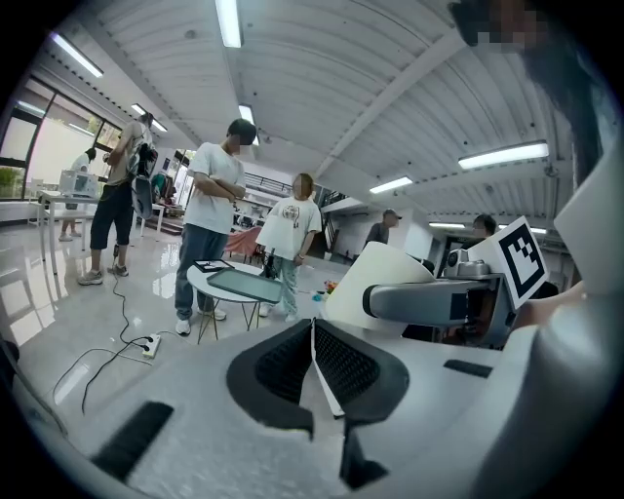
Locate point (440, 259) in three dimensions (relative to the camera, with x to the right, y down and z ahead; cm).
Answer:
(522.8, 47.1, 491.1)

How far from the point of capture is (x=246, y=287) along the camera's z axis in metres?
0.63

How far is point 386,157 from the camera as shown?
8.192ft

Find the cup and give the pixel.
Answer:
(364,278)

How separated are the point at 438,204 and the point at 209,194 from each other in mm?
5012

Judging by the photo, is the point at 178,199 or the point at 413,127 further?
the point at 178,199

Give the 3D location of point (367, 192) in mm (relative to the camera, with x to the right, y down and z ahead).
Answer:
(1753, -1792, 4396)

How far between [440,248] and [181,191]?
392.27 inches

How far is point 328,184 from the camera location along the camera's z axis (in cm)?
437.2

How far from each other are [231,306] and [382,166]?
12.217 feet

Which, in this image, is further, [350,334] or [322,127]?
[322,127]

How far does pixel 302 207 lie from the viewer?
134.8 centimetres

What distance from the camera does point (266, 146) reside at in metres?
3.23

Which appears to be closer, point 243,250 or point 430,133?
point 430,133

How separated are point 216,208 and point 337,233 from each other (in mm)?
5335

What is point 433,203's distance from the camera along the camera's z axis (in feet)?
11.22

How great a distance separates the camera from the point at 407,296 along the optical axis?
0.09 m

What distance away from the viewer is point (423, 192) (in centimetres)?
311.6
